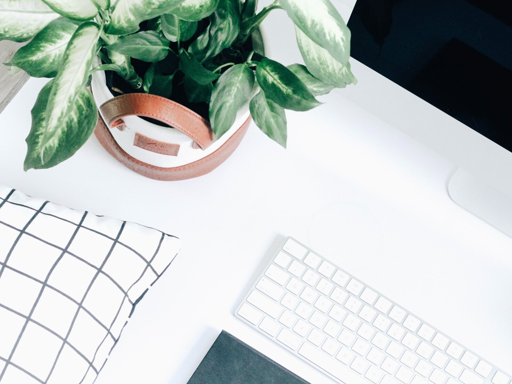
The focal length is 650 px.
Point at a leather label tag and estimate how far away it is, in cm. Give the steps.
Location: (156, 145)
Endpoints: (133, 140), (178, 151)
Apparent span = √((178 − 133)² + (151 − 140)²) = 46 px
True span ≈ 5.0 cm
Distance = focal length × true span ÷ apparent span = 650 × 5.0 ÷ 46 = 70.7 cm
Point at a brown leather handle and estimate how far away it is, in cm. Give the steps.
Location: (158, 114)
Endpoints: (105, 101), (211, 129)
Apparent span = √((211 − 105)² + (129 − 101)²) = 110 px
True span ≈ 10.6 cm
Distance = focal length × true span ÷ apparent span = 650 × 10.6 ÷ 110 = 62.6 cm
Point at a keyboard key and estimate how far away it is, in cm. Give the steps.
Location: (264, 304)
Endpoints: (249, 294), (279, 313)
Apparent span = √((279 − 249)² + (313 − 294)²) = 36 px
True span ≈ 4.5 cm
Distance = focal length × true span ÷ apparent span = 650 × 4.5 ÷ 36 = 81.2 cm
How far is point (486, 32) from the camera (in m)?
0.655
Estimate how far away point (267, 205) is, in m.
0.882
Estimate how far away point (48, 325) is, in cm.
70.3
